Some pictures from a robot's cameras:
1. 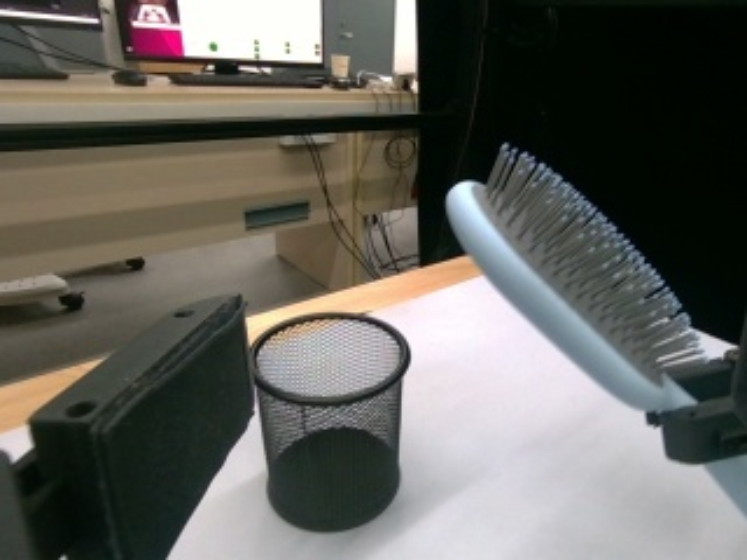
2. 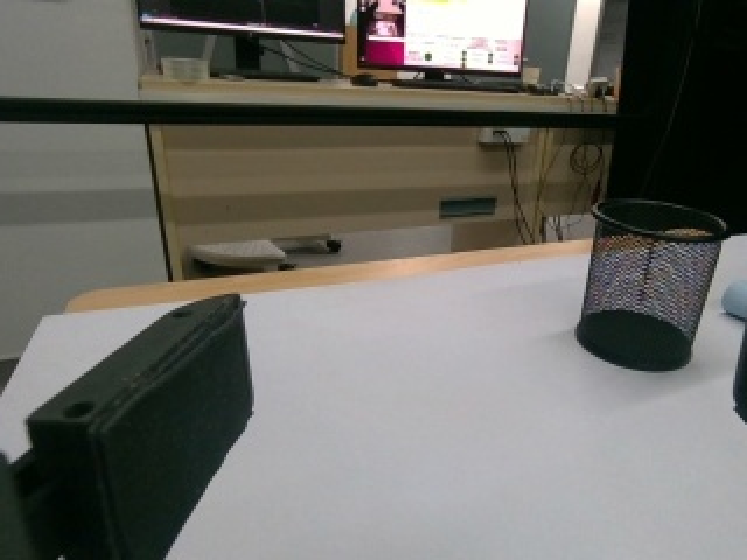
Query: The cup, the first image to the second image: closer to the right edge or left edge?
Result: Right edge.
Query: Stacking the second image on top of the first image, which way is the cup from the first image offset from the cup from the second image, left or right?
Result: Left.
